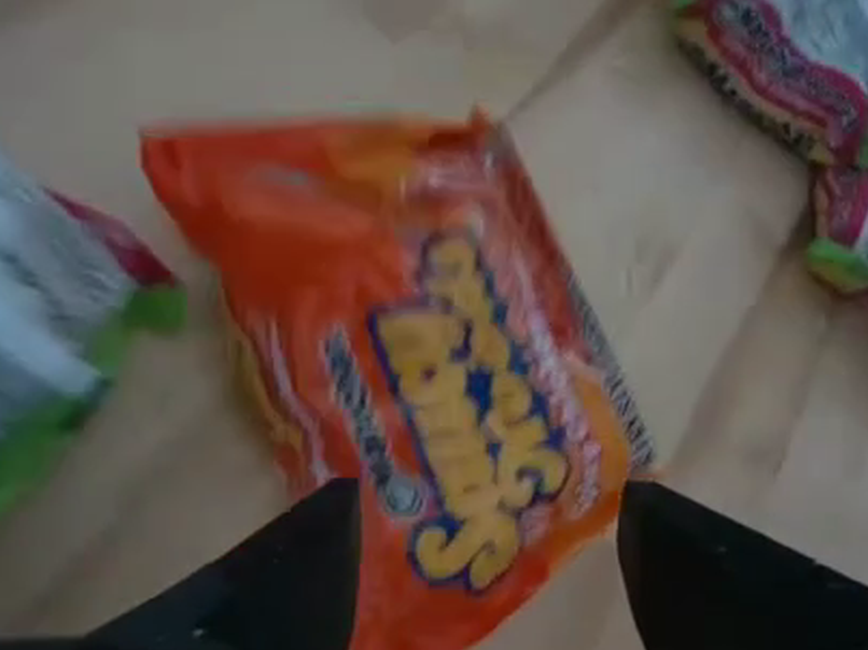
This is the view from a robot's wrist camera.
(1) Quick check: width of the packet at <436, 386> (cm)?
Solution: The packet at <436, 386> is roughly 9.7 cm across.
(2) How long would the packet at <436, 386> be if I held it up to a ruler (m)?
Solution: Judging from the image, the packet at <436, 386> is about 0.139 m long.
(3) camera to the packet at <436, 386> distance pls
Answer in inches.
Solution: The depth of the packet at <436, 386> is 6.8 in.
